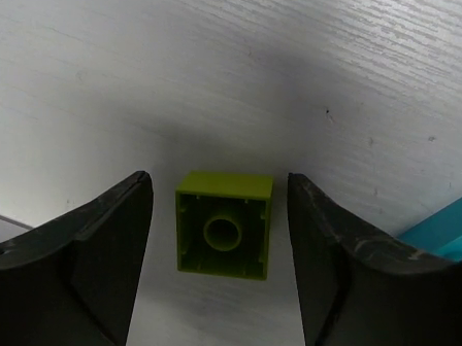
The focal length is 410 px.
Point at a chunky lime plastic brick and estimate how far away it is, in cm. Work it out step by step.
Position in the image: (223, 207)
Edges: (218, 275), (225, 173)
Span in the image = √((225 − 218)² + (275 − 173)²) = 102 px
Actual span ≈ 3.6 cm
Depth = focal length × actual span ÷ span in the image = 410 × 3.6 ÷ 102 = 14.5 cm
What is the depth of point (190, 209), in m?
0.140
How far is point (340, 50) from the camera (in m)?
0.137
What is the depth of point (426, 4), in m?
0.129
